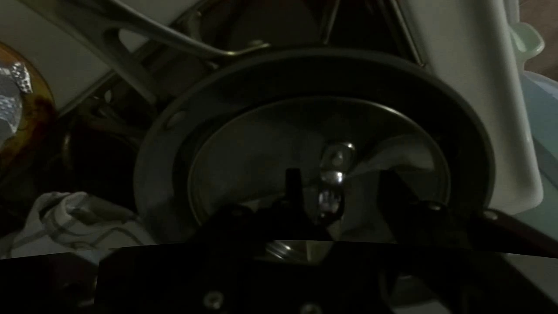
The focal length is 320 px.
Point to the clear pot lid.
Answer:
(253, 144)

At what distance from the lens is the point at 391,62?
13.7 cm

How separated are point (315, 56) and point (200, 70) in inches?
4.41

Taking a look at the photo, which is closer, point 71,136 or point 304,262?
point 304,262

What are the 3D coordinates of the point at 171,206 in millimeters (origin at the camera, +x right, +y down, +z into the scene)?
(-72, 31, 211)

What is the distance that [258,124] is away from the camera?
180 mm

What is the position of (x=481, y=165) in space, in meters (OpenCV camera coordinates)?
(0.105, 0.003, 0.167)

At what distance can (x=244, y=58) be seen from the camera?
0.463ft

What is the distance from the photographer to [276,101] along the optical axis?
0.168 metres

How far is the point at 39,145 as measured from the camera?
254 millimetres

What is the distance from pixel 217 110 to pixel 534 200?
28.8cm

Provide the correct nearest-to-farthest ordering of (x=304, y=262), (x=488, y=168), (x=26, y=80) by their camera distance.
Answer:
(x=304, y=262)
(x=488, y=168)
(x=26, y=80)

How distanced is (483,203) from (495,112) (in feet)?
0.291

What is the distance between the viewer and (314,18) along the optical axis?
0.706 feet

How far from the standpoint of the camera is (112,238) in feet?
0.839

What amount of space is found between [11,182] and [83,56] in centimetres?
15.5

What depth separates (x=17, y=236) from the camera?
8.53 inches

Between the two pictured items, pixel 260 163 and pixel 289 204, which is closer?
pixel 289 204
